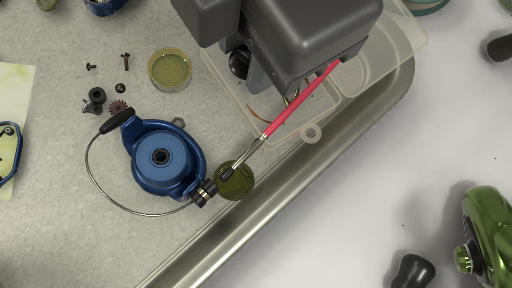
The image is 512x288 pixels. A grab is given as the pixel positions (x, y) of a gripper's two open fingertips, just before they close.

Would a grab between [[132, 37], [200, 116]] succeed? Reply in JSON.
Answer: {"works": true}

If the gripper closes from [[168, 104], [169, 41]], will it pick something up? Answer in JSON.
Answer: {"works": true}

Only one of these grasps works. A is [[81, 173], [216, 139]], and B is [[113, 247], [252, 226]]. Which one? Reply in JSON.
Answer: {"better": "A", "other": "slips"}

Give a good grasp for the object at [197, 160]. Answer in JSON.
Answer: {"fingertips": [[147, 234], [172, 116]]}

